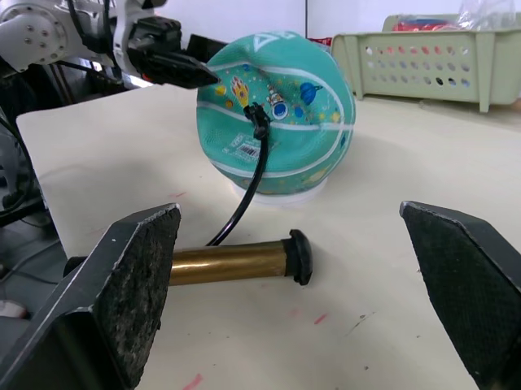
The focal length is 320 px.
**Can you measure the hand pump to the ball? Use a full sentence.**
The hand pump and the ball sit about 13.7 centimeters from each other.

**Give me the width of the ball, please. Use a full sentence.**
Edge to edge, the ball spans 16.4 centimeters.

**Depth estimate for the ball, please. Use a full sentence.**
Looking through the camera, the ball is about 30.1 centimeters away.

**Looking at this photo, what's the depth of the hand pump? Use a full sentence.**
In this image, the depth of the hand pump is roughly 25.3 centimeters.

